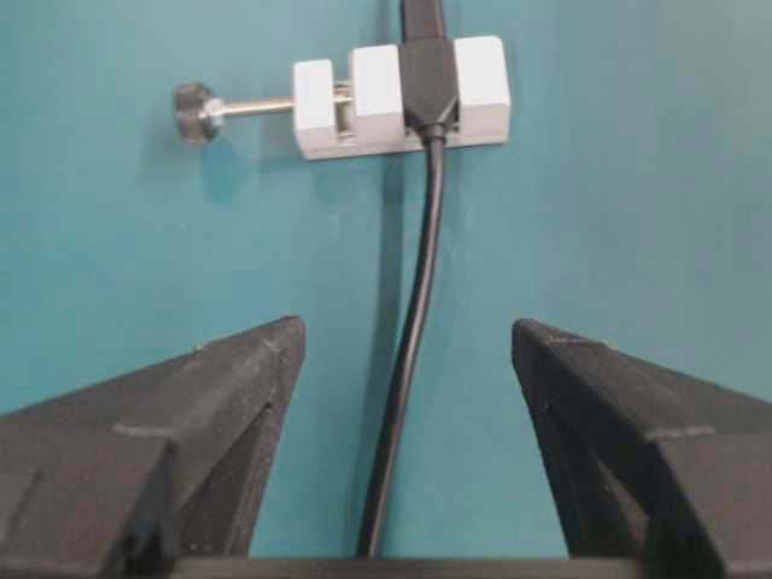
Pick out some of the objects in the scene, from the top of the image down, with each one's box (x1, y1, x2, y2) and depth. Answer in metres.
white clamp: [293, 36, 511, 159], 0.209 m
black cable: [357, 125, 445, 558], 0.181 m

